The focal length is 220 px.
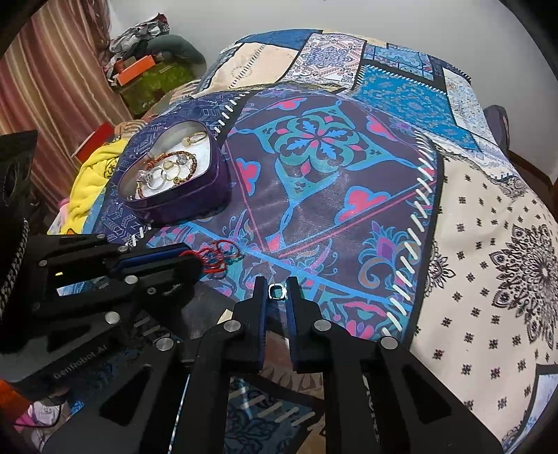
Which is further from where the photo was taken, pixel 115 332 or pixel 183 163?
pixel 183 163

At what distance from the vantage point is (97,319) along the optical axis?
6.6 cm

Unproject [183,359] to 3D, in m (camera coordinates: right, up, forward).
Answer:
(-0.031, -0.045, 0.062)

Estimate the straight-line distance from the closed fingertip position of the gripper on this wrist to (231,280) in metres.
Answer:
0.028

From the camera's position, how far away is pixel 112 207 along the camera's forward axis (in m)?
0.194

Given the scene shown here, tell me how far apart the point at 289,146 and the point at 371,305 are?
0.130m

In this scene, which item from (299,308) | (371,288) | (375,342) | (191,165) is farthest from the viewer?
(191,165)

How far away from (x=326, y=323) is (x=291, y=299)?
25 mm

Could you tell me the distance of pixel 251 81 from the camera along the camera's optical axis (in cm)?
41.9

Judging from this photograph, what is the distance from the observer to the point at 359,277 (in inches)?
4.88

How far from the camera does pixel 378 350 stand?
2.41 inches

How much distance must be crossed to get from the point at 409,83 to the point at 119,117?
191.9 centimetres

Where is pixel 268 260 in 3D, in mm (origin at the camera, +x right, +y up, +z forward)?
(-2, -19, 138)

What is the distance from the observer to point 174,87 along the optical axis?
1.222 m

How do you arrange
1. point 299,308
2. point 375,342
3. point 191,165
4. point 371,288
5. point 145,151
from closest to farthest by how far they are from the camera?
point 375,342 → point 299,308 → point 371,288 → point 191,165 → point 145,151

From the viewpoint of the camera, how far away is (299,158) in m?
0.158

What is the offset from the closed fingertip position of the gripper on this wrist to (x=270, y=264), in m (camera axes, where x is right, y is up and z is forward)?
(-0.002, 0.015, 0.007)

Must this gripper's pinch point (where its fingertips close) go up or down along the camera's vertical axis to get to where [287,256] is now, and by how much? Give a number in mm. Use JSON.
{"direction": "up", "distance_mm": 20}

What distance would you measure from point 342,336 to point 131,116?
2.013 m

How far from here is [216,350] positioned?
63mm

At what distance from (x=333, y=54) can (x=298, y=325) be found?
61.9 cm

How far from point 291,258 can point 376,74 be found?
49.5cm

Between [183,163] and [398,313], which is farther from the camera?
[183,163]

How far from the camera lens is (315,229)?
14.2cm

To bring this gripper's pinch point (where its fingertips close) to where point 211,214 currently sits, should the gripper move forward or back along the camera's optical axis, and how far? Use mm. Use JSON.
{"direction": "forward", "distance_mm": 33}

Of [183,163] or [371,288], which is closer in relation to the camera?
[371,288]

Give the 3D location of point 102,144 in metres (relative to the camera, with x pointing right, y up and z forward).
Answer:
(-0.945, 0.478, 0.847)
